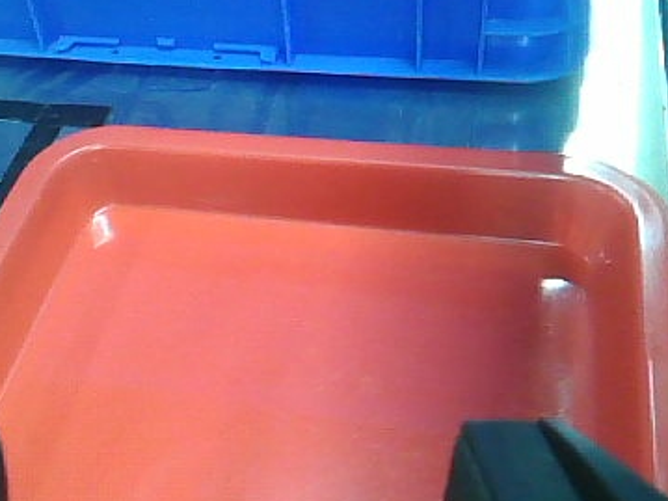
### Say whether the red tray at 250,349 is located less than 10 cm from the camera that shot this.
No.

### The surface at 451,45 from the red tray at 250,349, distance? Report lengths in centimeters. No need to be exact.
18

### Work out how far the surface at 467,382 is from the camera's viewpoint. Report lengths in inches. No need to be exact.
13

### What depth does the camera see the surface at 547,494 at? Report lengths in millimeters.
101

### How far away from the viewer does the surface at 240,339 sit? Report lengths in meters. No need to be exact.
0.35

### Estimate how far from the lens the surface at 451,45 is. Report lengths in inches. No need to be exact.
17

